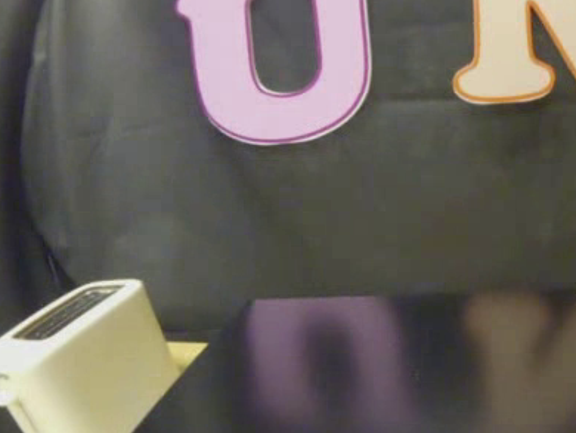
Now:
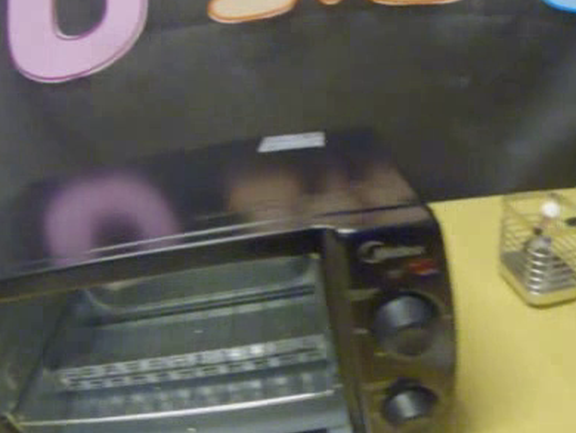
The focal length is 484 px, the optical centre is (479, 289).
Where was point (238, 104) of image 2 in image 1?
[483, 202]
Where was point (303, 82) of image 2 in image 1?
[561, 182]
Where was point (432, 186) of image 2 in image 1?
out of view
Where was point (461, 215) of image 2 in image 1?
out of view
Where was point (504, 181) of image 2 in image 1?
out of view
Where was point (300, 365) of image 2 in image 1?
out of view
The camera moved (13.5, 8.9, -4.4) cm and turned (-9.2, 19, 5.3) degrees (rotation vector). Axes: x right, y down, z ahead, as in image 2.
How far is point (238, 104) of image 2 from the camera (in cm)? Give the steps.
In image 1: (483, 202)
Lens distortion: too large to triangulate
Estimated depth: about 55.0 cm
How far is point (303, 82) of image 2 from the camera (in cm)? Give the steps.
In image 1: (561, 182)
Lens distortion: too large to triangulate
Estimated depth: about 56.3 cm
